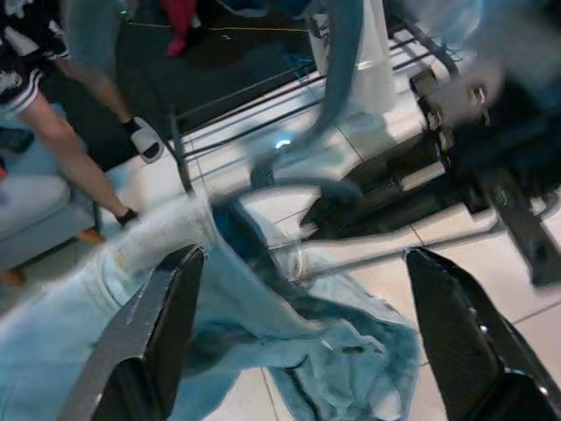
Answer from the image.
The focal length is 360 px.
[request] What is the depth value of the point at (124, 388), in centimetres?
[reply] 6
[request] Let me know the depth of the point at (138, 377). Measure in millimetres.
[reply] 66
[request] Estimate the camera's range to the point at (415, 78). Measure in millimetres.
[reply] 153
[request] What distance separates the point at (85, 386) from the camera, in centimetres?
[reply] 6
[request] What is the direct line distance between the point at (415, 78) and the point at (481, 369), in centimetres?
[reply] 12
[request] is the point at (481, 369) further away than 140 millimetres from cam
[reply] no
